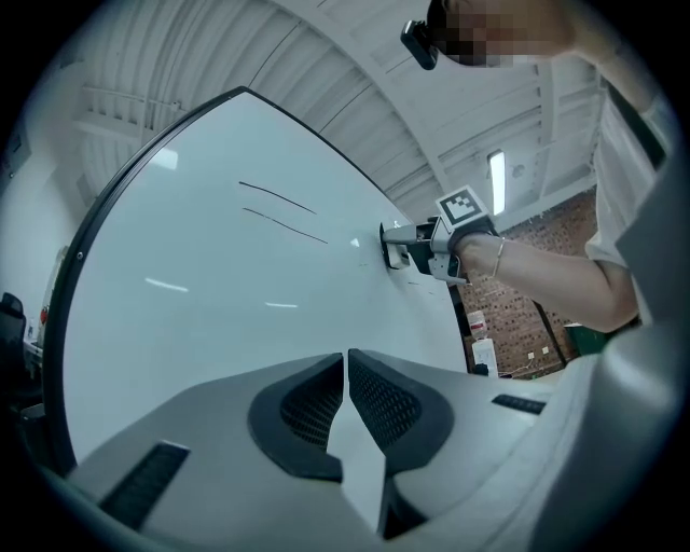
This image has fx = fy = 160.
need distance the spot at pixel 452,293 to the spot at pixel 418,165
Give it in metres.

roughly 1.62 m

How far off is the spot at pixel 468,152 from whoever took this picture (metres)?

roughly 1.32 m

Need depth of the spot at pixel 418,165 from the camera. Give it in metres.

roughly 1.53 m

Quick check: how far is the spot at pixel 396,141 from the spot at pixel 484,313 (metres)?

roughly 2.66 m

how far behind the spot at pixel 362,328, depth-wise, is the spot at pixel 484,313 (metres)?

roughly 1.84 m

